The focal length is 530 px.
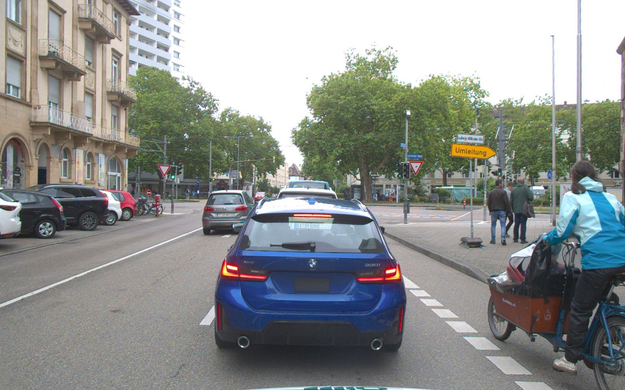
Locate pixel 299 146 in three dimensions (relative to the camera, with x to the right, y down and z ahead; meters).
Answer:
(-2.46, -6.06, 72.67)

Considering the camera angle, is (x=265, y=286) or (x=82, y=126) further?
(x=82, y=126)

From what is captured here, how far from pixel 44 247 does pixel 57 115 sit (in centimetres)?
1854

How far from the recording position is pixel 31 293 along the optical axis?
807 centimetres

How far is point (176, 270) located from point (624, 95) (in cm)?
1758

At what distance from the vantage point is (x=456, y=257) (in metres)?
12.2

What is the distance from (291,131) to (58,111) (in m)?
44.9

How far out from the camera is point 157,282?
8908 millimetres

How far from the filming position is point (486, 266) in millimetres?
10656

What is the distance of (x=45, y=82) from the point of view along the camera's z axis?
29325 mm

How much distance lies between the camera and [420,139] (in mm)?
67341

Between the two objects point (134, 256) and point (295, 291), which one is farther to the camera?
point (134, 256)

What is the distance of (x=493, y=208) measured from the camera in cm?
1487

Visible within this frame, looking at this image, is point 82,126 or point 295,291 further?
point 82,126

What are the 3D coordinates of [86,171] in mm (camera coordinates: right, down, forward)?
(-15426, -1272, 35012)

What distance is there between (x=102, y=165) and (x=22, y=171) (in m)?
10.0

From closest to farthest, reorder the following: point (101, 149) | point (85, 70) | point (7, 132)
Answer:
point (7, 132)
point (85, 70)
point (101, 149)

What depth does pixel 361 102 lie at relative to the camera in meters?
70.1

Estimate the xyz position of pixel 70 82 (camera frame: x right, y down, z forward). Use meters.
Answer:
(-15.18, -6.43, 32.34)

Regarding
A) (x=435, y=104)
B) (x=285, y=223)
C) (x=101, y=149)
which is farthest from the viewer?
(x=435, y=104)

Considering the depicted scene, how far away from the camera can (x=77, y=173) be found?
110ft

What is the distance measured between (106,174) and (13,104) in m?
13.0

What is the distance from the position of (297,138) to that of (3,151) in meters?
49.0
